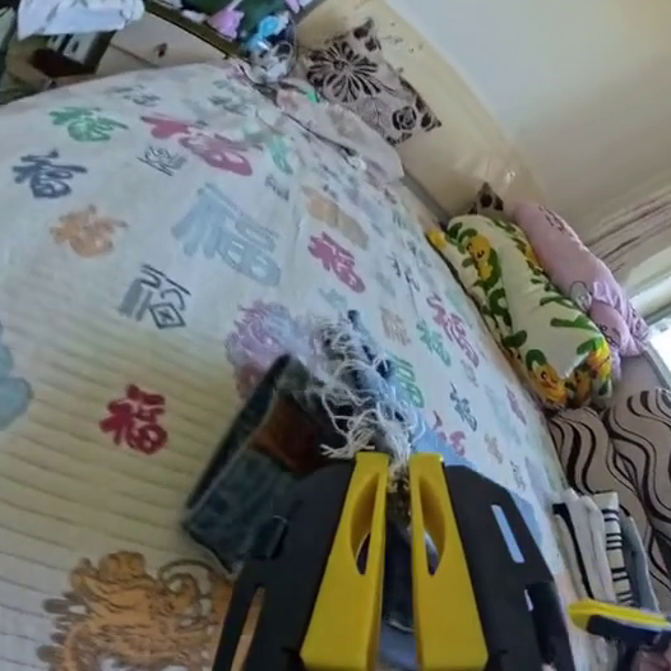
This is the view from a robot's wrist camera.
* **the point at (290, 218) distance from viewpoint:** 576 mm
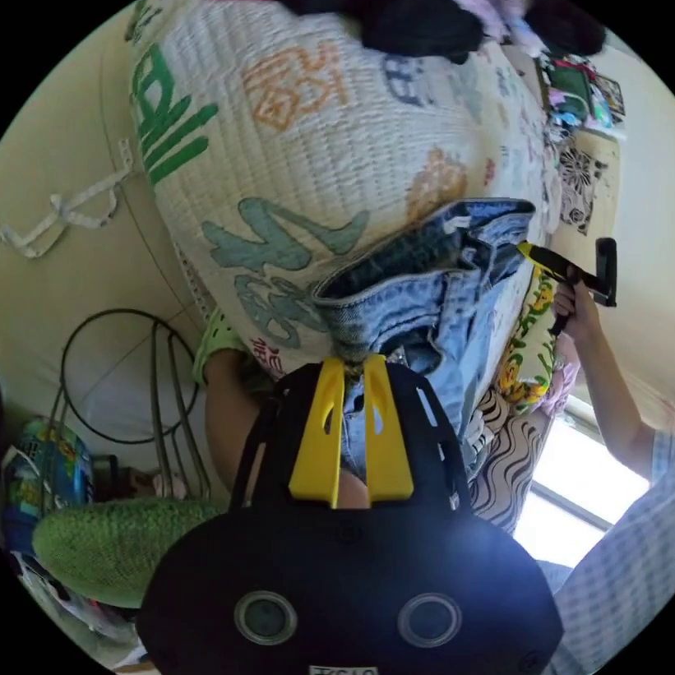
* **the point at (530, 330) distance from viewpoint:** 1065 mm
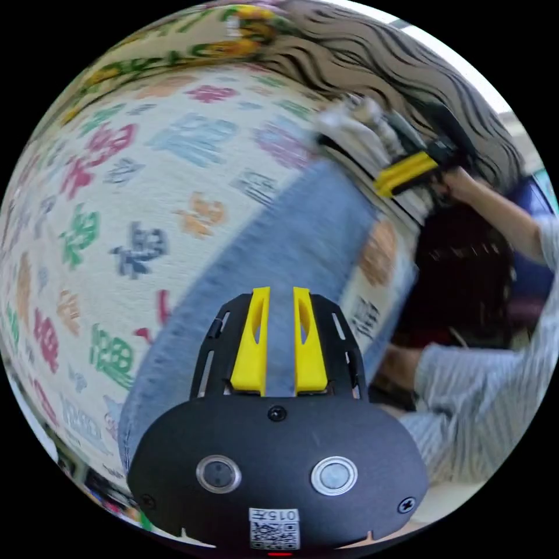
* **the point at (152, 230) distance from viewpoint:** 168 mm
